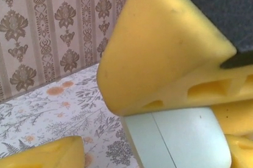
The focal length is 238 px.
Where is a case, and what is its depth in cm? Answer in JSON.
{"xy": [181, 156], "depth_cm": 6.9}
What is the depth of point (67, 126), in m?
0.47
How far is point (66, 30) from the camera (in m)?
0.67
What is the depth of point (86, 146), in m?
0.43
